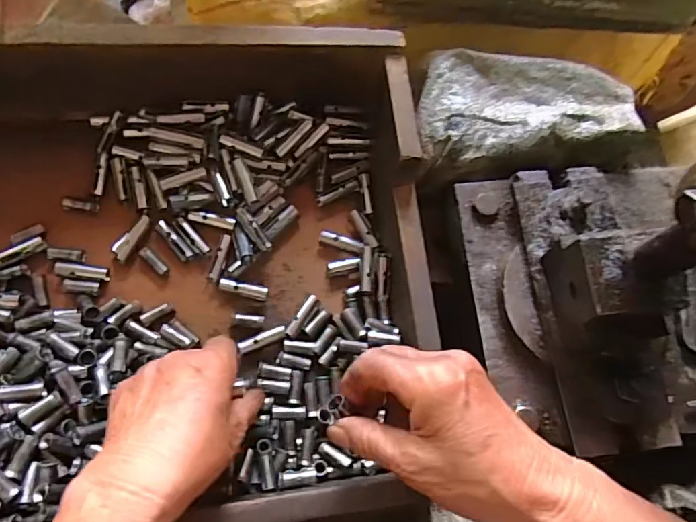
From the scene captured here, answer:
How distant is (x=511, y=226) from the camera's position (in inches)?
16.36

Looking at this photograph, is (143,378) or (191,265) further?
(191,265)

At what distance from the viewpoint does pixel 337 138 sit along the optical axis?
1.455ft

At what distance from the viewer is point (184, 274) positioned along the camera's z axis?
400 millimetres

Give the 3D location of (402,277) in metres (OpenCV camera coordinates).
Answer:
(0.040, 0.012, 0.388)

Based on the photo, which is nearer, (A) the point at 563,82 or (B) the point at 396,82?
(B) the point at 396,82

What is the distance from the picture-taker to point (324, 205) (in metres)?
0.44

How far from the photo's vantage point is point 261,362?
0.39 m

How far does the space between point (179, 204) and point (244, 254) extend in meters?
0.07

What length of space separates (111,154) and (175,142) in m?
0.05

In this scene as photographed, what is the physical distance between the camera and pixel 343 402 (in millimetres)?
300

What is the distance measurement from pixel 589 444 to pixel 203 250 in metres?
0.31

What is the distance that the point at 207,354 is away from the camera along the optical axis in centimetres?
31.4

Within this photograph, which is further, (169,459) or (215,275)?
(215,275)

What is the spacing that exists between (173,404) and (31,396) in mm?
105

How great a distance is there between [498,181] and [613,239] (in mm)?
120

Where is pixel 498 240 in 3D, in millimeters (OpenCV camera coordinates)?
(117, -16, 414)

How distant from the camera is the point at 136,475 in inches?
10.09

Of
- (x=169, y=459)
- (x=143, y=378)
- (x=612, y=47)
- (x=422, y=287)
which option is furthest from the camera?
(x=612, y=47)

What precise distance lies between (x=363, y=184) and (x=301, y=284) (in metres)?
0.10

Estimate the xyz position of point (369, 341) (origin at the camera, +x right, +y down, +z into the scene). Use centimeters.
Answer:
(1.6, 6.0, 38.9)

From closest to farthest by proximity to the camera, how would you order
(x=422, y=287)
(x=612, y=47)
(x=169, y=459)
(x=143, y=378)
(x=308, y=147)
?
(x=169, y=459) < (x=143, y=378) < (x=422, y=287) < (x=308, y=147) < (x=612, y=47)

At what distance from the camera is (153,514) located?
0.25 meters
